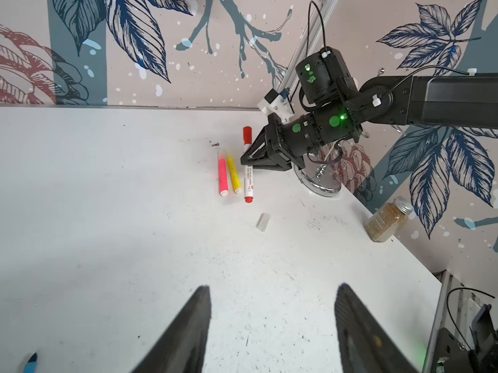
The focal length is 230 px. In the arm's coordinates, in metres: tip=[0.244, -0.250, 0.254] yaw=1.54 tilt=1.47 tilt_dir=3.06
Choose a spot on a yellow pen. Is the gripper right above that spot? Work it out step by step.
Yellow pen: at (233, 174)
Going straight down, the gripper lands: below the picture
Offset right in the picture ≈ 0.012 m
Offset up in the picture ≈ 0.358 m
Picture right, in the arm's axes = (cos(yaw), sin(yaw)) = (cos(1.54), sin(1.54)) = (0.031, 1.000)
Picture up, in the arm's axes = (-sin(yaw), cos(yaw)) = (-1.000, 0.031)
Move = offset right * picture right + offset up * picture up = 0.012 * (0.031, 1.000) + 0.358 * (-1.000, 0.031) = (-0.358, 0.023) m
Goal = tip + move = (0.244, -0.250) + (-0.358, 0.023) = (-0.114, -0.227) m
Length of the move = sqrt((-0.358)^2 + 0.023^2) = 0.359 m
Lined up (within 0.02 m)? 0.359 >= 0.02, so no
